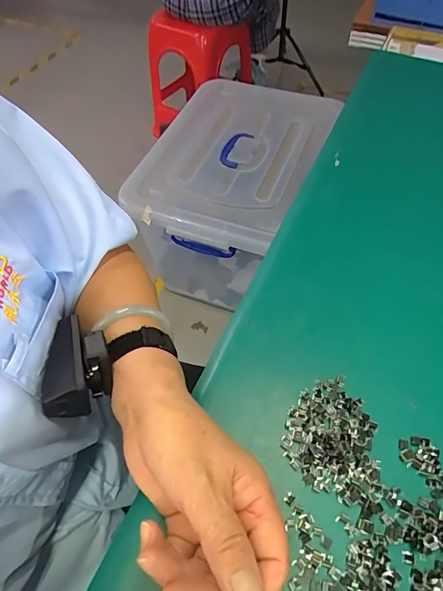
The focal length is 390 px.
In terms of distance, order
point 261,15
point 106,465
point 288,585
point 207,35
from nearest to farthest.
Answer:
point 288,585, point 106,465, point 207,35, point 261,15

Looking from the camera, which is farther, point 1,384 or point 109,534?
point 109,534

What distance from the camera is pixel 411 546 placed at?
0.827 feet

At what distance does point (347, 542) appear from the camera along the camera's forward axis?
0.257 metres

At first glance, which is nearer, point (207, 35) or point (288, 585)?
point (288, 585)

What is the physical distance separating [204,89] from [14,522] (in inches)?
48.73

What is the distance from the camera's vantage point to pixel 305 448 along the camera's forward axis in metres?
0.286

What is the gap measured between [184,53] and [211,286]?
89.1cm

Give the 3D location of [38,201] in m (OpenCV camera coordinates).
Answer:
(-0.118, -0.060, 0.249)

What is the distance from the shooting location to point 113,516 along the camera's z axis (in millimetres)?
380

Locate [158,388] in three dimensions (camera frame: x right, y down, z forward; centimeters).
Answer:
(-3.9, 5.8, 23.9)

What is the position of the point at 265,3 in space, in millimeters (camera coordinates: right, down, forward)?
(162, -1083, 1434)

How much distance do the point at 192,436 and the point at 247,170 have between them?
34.94 inches

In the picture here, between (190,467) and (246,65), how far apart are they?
173.4 cm

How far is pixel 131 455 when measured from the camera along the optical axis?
0.240 m

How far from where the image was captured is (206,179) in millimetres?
1023

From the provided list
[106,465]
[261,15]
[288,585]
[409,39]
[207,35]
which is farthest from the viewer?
[261,15]

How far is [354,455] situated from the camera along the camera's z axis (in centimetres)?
28.0

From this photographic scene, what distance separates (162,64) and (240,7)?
14.80 inches

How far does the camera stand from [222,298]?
1185mm

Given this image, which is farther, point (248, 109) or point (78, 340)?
point (248, 109)

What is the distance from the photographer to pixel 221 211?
93.0 cm

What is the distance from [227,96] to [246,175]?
37.8 cm
